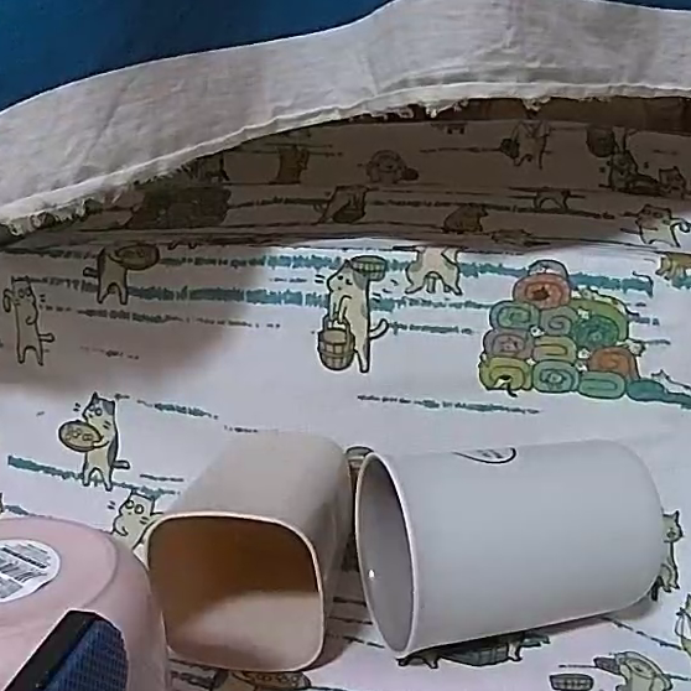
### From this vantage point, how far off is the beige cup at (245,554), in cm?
32.4 cm

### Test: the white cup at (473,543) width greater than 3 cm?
Yes

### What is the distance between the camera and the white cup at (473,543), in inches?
10.6 in

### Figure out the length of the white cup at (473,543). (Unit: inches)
5.2 in

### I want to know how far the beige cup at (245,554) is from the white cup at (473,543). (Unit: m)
0.113 m

